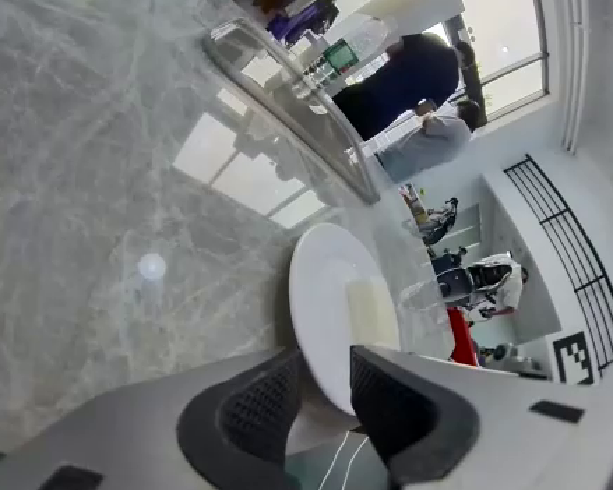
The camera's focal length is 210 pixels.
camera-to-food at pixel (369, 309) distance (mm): 170
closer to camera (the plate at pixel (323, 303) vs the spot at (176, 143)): spot at (176, 143)
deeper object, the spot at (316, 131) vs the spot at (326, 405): spot at (316, 131)
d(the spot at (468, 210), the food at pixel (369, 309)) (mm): 6139
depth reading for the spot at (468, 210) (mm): 4564
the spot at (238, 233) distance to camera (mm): 115
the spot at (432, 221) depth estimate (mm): 4077
